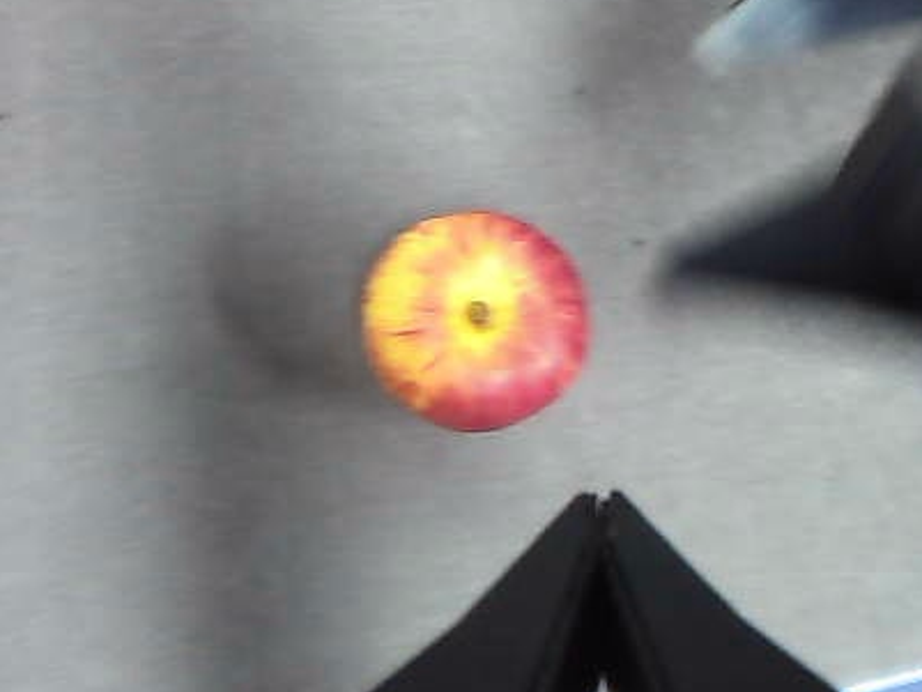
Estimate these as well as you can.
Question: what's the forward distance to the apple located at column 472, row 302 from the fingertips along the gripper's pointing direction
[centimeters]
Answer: 19.3 centimeters.

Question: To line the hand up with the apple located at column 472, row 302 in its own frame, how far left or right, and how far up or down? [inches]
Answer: 1.5 inches to the left / 1.4 inches down.

